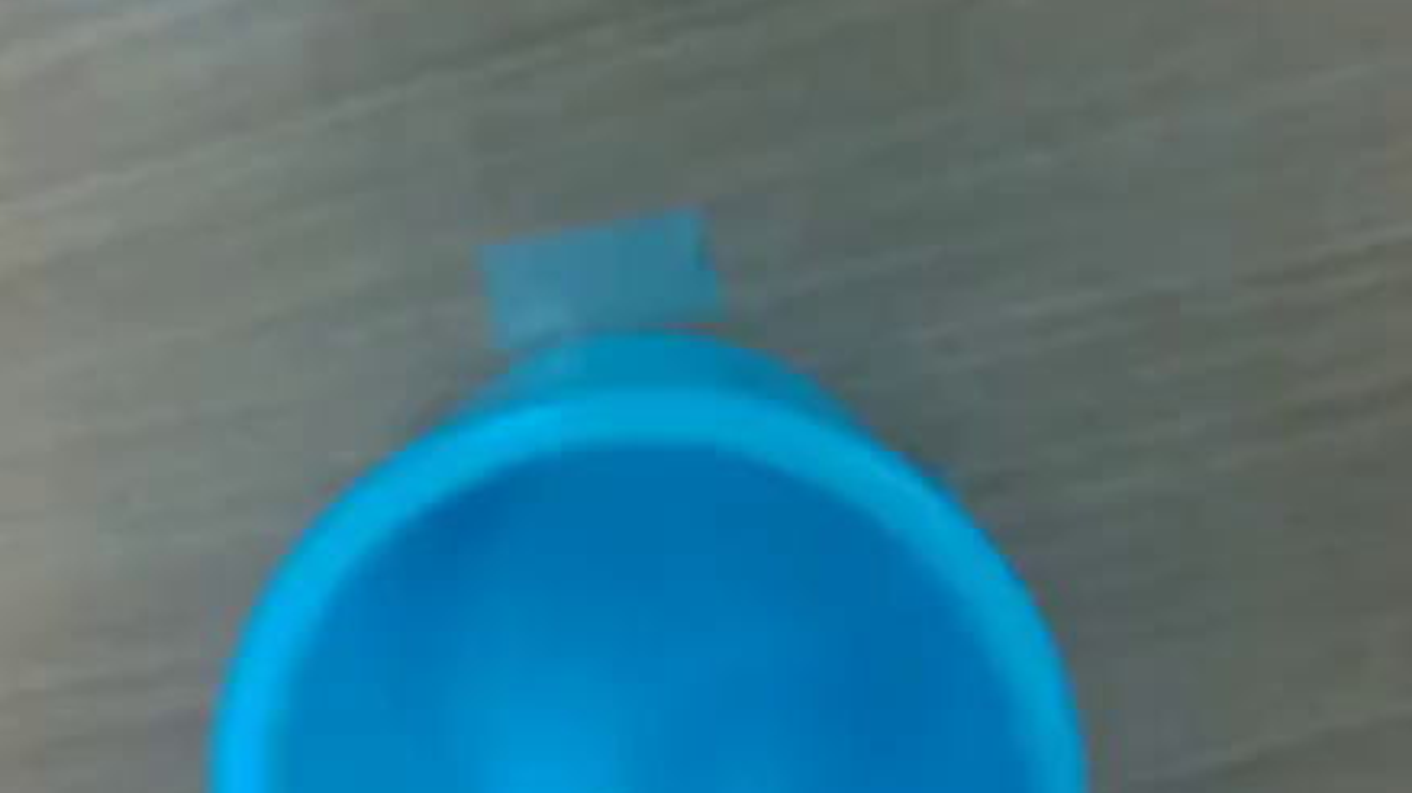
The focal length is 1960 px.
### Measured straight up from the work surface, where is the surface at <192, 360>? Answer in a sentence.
The surface at <192, 360> is 0.0cm above the work surface.

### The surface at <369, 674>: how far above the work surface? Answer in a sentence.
The surface at <369, 674> is 3.1cm above the work surface.

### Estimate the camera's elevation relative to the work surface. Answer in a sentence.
The lens's height over the work surface is 28.3cm.

